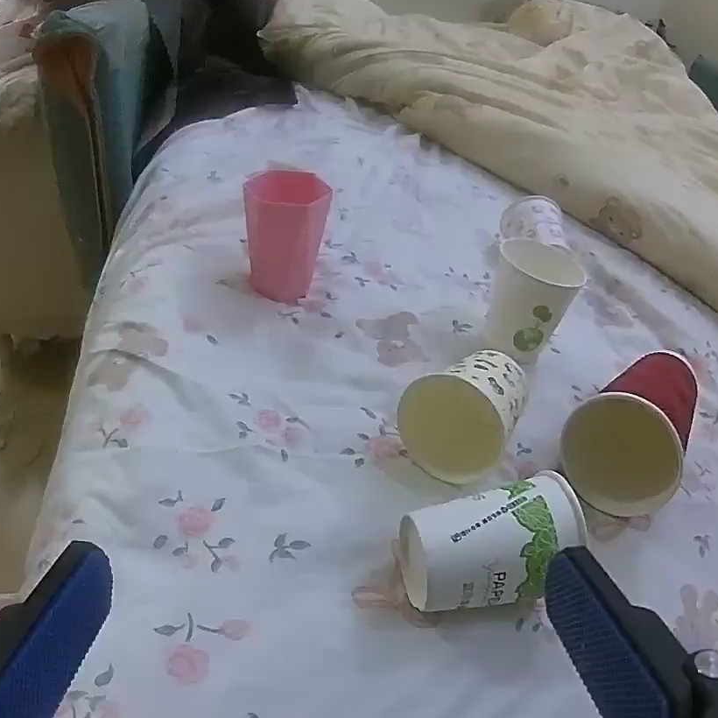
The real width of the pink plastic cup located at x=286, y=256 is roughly 5.8cm.
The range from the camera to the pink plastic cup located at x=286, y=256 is 40.2cm.
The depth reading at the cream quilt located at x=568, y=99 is 73.7cm.
